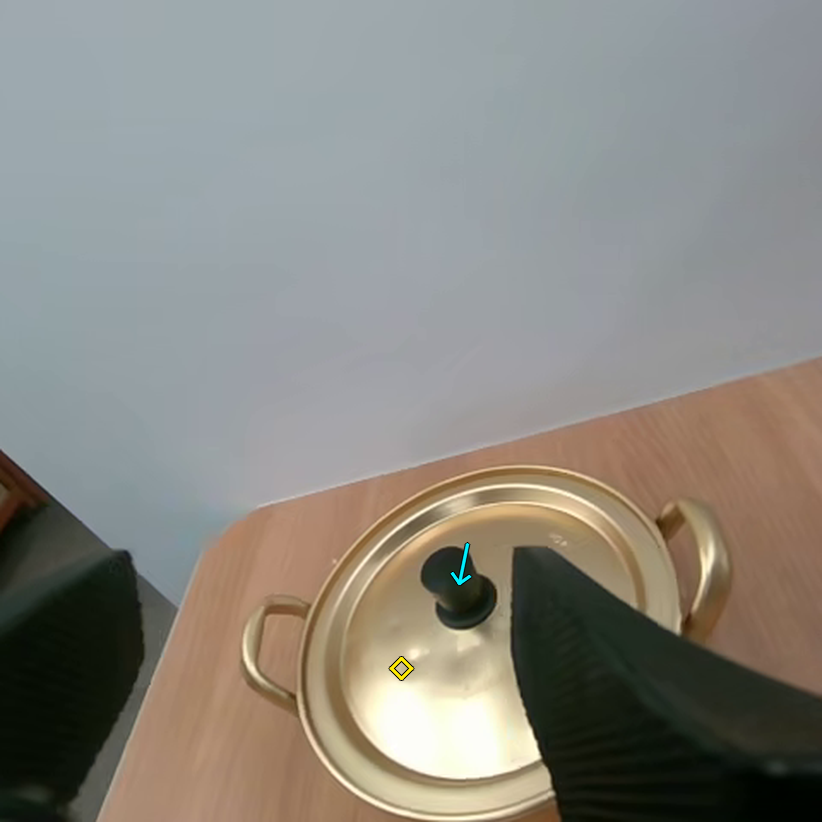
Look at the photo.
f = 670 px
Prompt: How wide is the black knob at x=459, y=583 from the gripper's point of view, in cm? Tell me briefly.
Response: The black knob at x=459, y=583 has a width of 2.2 centimeters.

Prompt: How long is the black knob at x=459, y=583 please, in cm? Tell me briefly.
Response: Measured end to end, the black knob at x=459, y=583 is approximately 3.3 centimeters.

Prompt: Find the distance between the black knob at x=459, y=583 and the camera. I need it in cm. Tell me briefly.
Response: Seen from the camera, the black knob at x=459, y=583 lies at a depth of 26.7 centimeters.

